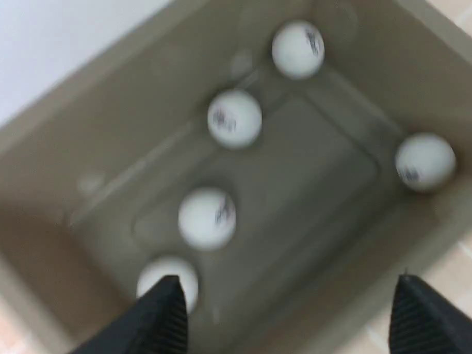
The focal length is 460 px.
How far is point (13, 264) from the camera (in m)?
0.26
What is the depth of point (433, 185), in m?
0.33
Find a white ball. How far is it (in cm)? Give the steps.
Position in the image: (298, 44)
Endpoints: (294, 21), (301, 79)
Span in pixels = √((301 − 294)² + (79 − 21)²) = 58 px
Actual span ≈ 4.2 cm
Depth = focal length × actual span / span in pixels = 460 × 4.2 / 58 = 33.3 cm
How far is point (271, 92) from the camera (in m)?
0.38
